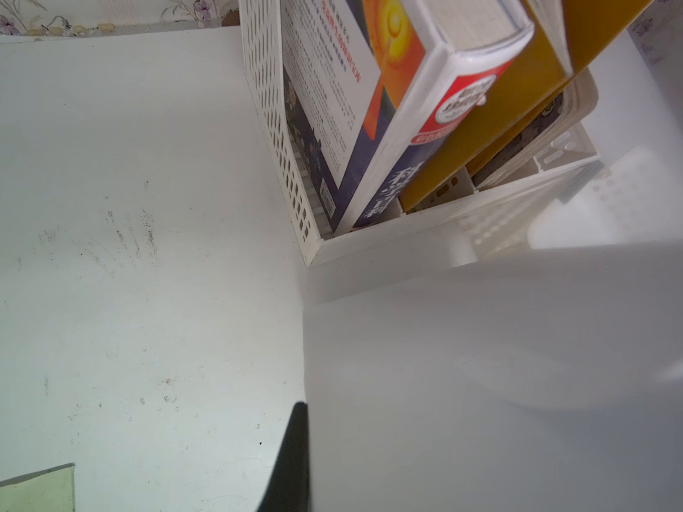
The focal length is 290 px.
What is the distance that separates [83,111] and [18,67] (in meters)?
0.090

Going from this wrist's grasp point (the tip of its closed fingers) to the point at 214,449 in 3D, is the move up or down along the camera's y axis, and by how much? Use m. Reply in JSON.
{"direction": "down", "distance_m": 0.124}

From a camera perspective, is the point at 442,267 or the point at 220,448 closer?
the point at 220,448

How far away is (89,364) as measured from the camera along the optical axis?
0.823 feet

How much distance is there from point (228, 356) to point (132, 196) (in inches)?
7.66

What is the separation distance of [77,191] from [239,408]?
0.905 ft

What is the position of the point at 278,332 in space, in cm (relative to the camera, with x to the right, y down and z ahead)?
(-6.8, 7.6, 30.1)

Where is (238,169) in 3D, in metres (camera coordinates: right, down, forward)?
(-0.123, -0.096, 0.327)

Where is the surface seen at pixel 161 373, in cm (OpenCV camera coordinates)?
(-17.7, 10.8, 26.5)

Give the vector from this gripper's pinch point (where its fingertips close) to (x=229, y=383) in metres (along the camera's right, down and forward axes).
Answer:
(-0.103, 0.071, 0.184)

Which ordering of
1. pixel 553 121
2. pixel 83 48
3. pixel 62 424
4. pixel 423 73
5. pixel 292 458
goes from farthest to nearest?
pixel 83 48 → pixel 62 424 → pixel 553 121 → pixel 423 73 → pixel 292 458

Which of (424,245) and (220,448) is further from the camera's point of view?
(424,245)

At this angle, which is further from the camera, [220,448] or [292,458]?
[220,448]

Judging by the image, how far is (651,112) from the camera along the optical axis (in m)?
0.517

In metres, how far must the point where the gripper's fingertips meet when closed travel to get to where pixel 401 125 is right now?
0.116

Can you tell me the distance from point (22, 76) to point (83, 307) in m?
0.267

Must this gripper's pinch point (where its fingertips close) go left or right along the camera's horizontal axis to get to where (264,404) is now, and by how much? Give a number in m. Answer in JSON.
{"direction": "left", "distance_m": 0.068}

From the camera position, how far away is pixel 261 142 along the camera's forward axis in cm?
34.2

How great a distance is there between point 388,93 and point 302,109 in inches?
6.17

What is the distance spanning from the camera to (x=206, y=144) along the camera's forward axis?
12.76 inches

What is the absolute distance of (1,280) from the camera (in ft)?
0.805

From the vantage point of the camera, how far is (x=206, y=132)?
0.327 m

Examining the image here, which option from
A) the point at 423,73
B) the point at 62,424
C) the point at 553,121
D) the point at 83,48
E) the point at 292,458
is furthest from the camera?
the point at 83,48

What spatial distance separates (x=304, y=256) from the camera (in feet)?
1.040

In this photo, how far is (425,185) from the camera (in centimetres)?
22.9

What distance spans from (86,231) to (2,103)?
173 millimetres

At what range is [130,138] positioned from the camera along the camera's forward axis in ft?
0.995
